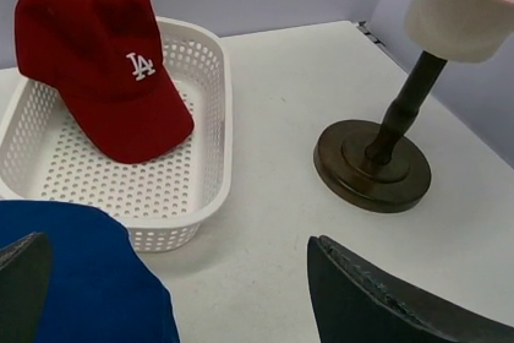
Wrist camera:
So in this frame, is the gripper off to the right or the left of the hat seen at (86,28)?
Answer: right
Would the gripper's fingertips pass the hat seen at (86,28) on a forward move of 6 inches? Return a boolean.
Answer: false
